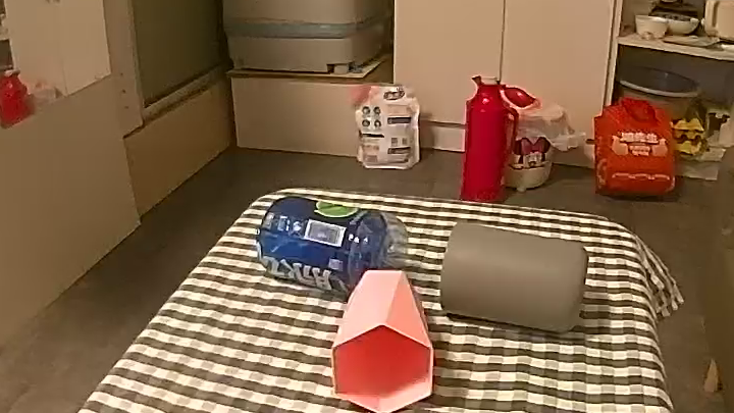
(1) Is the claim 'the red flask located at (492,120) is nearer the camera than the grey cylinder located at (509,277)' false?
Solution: yes
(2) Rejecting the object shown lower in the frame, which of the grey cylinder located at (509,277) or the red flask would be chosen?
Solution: the red flask
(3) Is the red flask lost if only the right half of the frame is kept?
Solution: no
